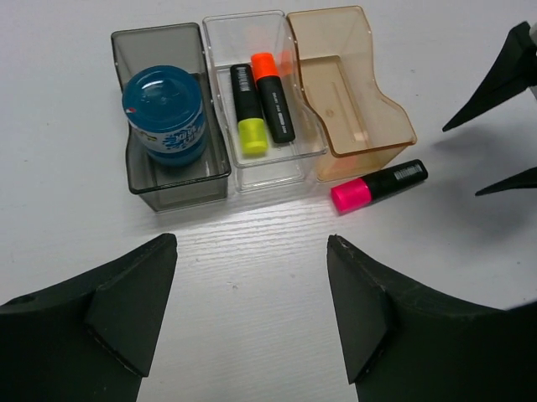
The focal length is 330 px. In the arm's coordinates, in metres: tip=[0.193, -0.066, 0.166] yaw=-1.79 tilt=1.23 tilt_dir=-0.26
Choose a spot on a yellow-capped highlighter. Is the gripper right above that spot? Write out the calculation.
Yellow-capped highlighter: pixel (252, 136)
Where the gripper would land: (236, 281)
Offset right in the picture ≈ 0.011 m
Offset up in the picture ≈ 0.139 m
Picture right, in the arm's axes = (cos(yaw), sin(yaw)) = (cos(-1.79), sin(-1.79)) = (-0.217, -0.976)
Picture up, in the arm's axes = (-sin(yaw), cos(yaw)) = (0.976, -0.217)
Move = offset right × picture right + offset up × picture up = 0.011 × (-0.217, -0.976) + 0.139 × (0.976, -0.217) = (0.133, -0.041) m
Target = tip + move = (0.193, -0.066) + (0.133, -0.041) = (0.326, -0.107) m
Length of the move = √(0.133² + (-0.041)²) = 0.139 m
Lined up (within 0.02 m)? 0.139 ≥ 0.02, so no
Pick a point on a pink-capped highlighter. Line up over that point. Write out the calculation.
Pink-capped highlighter: pixel (353, 194)
Where the gripper would land: (236, 281)
Offset right in the picture ≈ 0.110 m
Offset up in the picture ≈ 0.082 m
Picture right, in the arm's axes = (cos(yaw), sin(yaw)) = (cos(-1.79), sin(-1.79)) = (-0.217, -0.976)
Picture up, in the arm's axes = (-sin(yaw), cos(yaw)) = (0.976, -0.217)
Move = offset right × picture right + offset up × picture up = 0.110 × (-0.217, -0.976) + 0.082 × (0.976, -0.217) = (0.056, -0.125) m
Target = tip + move = (0.193, -0.066) + (0.056, -0.125) = (0.249, -0.191) m
Length of the move = √(0.056² + (-0.125)²) = 0.137 m
Lined up to begin with (within 0.02 m)? 0.137 ≥ 0.02, so no
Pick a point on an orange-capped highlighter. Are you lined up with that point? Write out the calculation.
Orange-capped highlighter: pixel (263, 64)
Where the gripper would land: (236, 281)
Offset right in the picture ≈ 0.021 m
Offset up in the picture ≈ 0.226 m
Picture right, in the arm's axes = (cos(yaw), sin(yaw)) = (cos(-1.79), sin(-1.79)) = (-0.217, -0.976)
Picture up, in the arm's axes = (-sin(yaw), cos(yaw)) = (0.976, -0.217)
Move = offset right × picture right + offset up × picture up = 0.021 × (-0.217, -0.976) + 0.226 × (0.976, -0.217) = (0.216, -0.070) m
Target = tip + move = (0.193, -0.066) + (0.216, -0.070) = (0.409, -0.136) m
Length of the move = √(0.216² + (-0.070)²) = 0.227 m
Lined up (within 0.02 m)? 0.227 ≥ 0.02, so no
